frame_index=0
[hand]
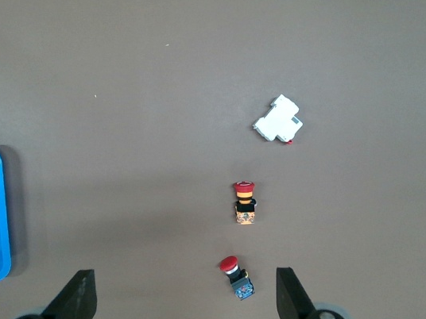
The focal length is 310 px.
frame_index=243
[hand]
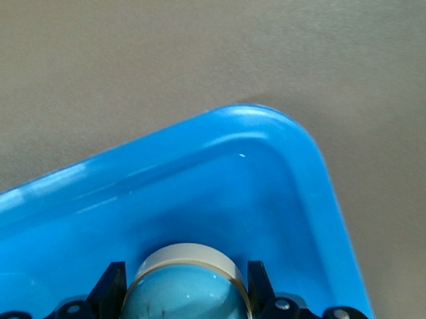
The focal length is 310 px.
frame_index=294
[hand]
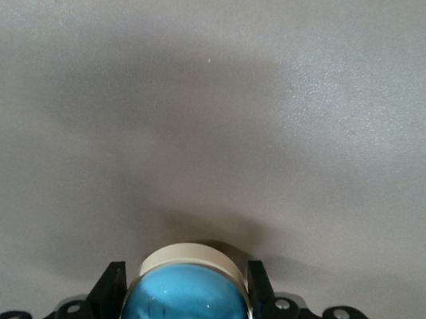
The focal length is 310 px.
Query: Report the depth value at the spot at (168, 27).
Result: 140 millimetres
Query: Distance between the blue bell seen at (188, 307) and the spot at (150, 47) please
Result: 114 millimetres
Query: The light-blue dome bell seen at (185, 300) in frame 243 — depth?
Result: 121 millimetres
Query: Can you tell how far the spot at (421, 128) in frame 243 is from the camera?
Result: 160 millimetres
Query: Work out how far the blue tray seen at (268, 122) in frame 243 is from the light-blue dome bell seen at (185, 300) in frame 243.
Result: 79 millimetres
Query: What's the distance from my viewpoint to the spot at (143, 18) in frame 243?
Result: 148 millimetres
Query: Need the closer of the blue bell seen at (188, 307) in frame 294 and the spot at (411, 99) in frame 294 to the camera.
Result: the blue bell seen at (188, 307) in frame 294
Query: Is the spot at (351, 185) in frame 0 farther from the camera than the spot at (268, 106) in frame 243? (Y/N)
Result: Y
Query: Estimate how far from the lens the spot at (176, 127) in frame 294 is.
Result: 149 millimetres
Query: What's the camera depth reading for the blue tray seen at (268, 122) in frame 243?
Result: 126 millimetres
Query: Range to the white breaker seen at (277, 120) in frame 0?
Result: 557 millimetres
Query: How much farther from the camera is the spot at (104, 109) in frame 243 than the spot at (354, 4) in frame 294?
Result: 21 millimetres
